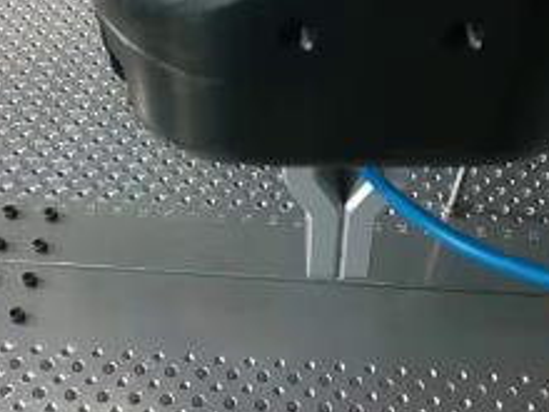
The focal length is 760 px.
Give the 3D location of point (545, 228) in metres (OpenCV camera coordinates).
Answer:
(0.209, 0.017, 0.583)

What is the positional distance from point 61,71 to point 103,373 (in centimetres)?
31.6

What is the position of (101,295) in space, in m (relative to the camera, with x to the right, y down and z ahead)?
(-0.120, 0.062, 0.527)

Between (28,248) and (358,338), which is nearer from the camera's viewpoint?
(358,338)

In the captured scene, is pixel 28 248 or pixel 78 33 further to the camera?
pixel 78 33

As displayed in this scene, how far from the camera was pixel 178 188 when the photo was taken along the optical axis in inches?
23.51

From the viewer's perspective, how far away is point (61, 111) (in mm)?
653

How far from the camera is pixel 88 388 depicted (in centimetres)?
48.0

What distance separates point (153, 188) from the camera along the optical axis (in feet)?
1.955

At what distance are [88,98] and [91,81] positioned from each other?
23 millimetres

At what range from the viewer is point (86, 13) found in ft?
2.451

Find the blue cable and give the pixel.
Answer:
(545,278)

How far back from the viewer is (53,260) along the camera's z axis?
0.546 m

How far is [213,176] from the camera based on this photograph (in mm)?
608

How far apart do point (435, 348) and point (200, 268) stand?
174 mm

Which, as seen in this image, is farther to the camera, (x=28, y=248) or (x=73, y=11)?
(x=73, y=11)

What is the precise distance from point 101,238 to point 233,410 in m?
0.171

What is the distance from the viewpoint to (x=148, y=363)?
1.617 ft
